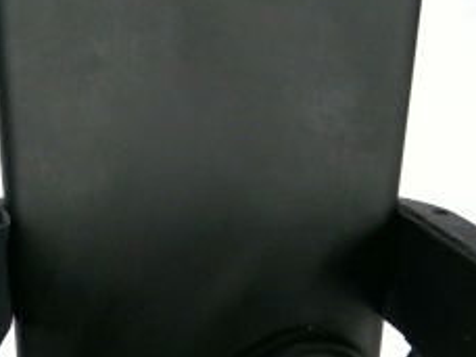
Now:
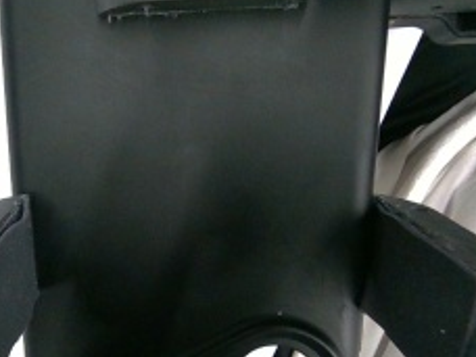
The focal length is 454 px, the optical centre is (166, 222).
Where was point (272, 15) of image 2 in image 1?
out of view
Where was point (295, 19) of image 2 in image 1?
out of view
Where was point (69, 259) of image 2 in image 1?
moved
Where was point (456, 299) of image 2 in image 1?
on the gripper
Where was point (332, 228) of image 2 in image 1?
moved
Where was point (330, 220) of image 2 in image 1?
moved
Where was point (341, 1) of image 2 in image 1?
out of view
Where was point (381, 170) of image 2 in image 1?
out of view
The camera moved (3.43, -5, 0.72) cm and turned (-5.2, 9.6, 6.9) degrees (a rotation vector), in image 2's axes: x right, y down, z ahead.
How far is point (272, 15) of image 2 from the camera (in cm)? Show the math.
Match in image 1: out of view, so can't triangulate
Depth by eye ≈ 7.7 cm
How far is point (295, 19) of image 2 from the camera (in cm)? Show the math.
Match in image 1: out of view, so can't triangulate
Depth by eye ≈ 7.7 cm
